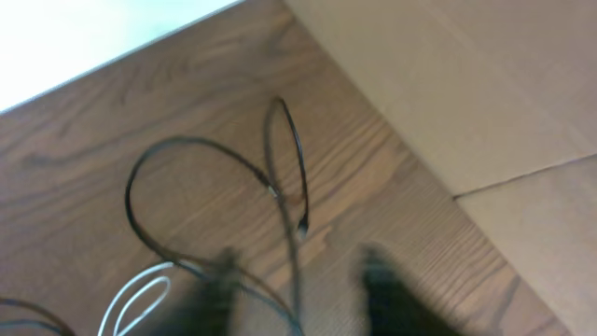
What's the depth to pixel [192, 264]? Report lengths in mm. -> 331 millimeters
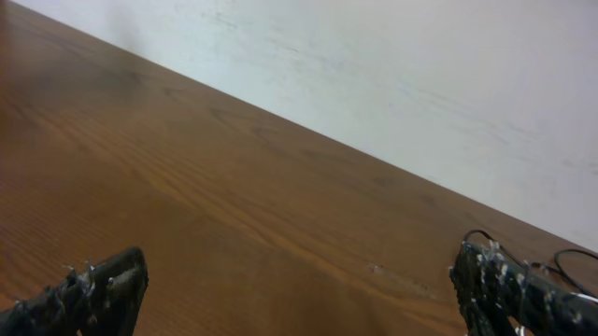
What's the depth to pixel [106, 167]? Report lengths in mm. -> 365 millimeters
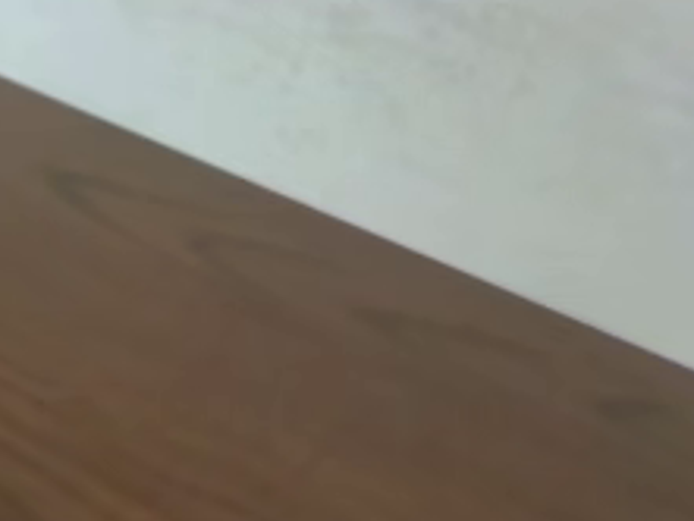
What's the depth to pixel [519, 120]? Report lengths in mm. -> 604 millimeters
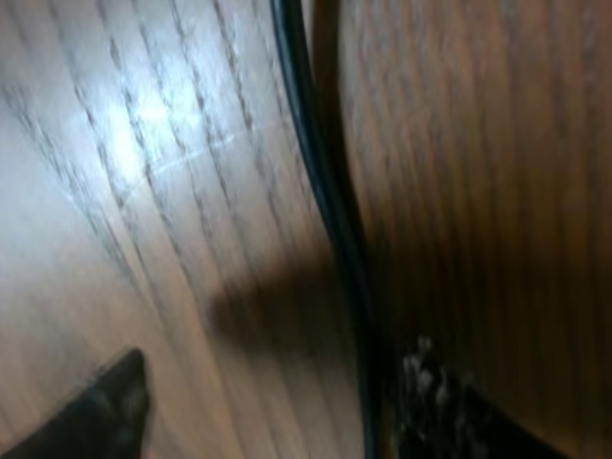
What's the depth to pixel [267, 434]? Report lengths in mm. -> 121 millimeters
